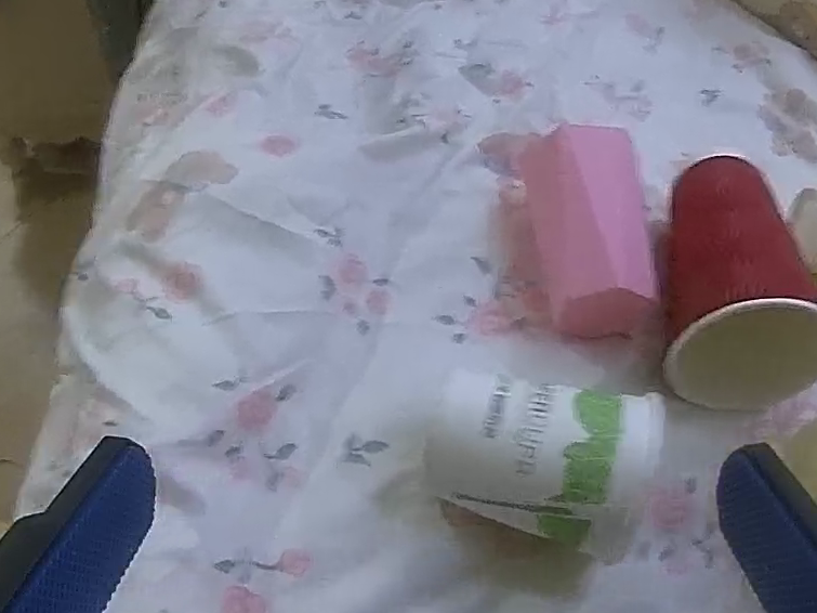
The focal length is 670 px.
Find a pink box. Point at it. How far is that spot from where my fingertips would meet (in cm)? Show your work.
Where the fingertips would meet: at (432, 430), depth ~ 13.1 cm
Pink box: at (582, 173), depth ~ 32.1 cm
Ahead = object depth - fingertip depth = 32.1 - 13.1 = 19.0 cm
Right of the fingertips ~ 7.4 cm
Down from the fingertips ~ -7.5 cm
Straight-line distance = sqrt(ahead**2 + right**2 + down**2) = sqrt(19.0**2 + 7.4**2 + (-7.5)**2) = 21.7 cm
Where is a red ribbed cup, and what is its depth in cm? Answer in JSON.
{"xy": [751, 335], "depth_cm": 27.6}
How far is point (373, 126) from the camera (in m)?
0.397
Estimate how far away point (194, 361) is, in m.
0.263
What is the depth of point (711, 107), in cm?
46.2
